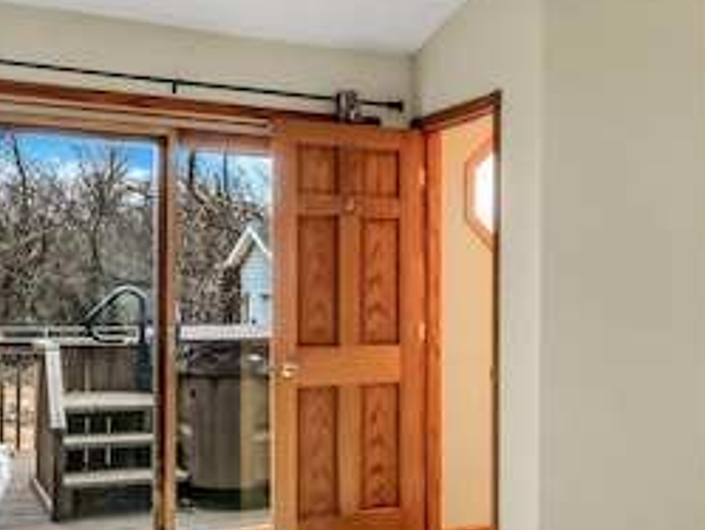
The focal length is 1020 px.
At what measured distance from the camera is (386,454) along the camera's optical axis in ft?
16.8

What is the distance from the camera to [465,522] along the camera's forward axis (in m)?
5.34

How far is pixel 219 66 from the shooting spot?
16.4ft

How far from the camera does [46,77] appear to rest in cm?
475

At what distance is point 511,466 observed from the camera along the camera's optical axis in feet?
14.3

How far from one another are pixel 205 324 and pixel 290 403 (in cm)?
102

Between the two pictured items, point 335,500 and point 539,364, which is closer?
point 539,364

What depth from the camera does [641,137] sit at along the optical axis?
3.92 meters

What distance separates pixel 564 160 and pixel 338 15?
143cm

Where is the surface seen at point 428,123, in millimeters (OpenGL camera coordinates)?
(388, 703, -5106)

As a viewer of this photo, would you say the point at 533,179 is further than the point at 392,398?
No

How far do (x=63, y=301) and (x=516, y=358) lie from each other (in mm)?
2268

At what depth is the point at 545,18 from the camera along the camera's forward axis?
4105mm

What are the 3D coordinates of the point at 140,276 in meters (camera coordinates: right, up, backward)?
(-0.99, -0.06, -5.26)

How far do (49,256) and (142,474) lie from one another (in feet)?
4.10

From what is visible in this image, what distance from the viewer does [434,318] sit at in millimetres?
5152

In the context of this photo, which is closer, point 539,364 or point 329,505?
point 539,364

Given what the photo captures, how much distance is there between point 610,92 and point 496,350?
1.23 m

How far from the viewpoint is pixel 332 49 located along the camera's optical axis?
5.19m

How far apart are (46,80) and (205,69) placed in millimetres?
675

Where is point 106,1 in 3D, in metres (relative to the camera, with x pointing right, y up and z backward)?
(-1.03, 1.13, -4.71)
